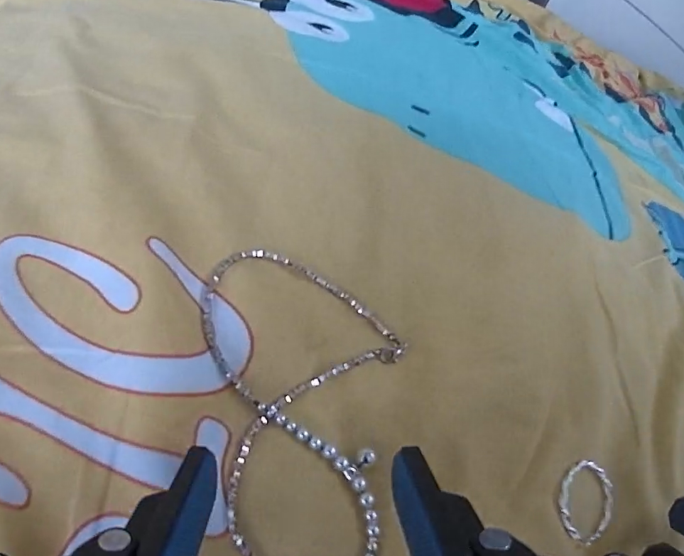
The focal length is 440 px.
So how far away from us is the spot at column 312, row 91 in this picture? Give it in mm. Somewhere near 254 millimeters.
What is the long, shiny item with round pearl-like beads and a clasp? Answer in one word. Necklace
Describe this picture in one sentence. A beaded necklace and a twisted silvery ring-shaped item lie on a yellow cloth with a blue cartoon design, with dark gripper fingers at the bottom edge.
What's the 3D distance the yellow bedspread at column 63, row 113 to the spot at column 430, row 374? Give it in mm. Best guess: 220 millimeters.
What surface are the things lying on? They are lying on a yellow cloth printed with a blue cartoon figure and pale lettering.
